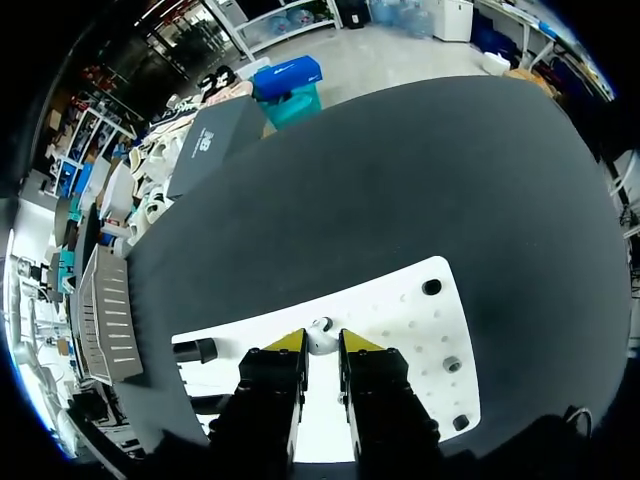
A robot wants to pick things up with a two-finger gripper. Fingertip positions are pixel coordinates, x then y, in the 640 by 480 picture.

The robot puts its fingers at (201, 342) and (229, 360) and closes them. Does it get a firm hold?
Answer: Yes

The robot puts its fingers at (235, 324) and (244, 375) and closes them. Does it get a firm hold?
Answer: No

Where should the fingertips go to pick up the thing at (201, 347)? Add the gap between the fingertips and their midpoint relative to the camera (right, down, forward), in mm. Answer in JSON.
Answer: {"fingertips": [[213, 324], [219, 371]], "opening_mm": 47, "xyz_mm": [-99, 90, 161]}

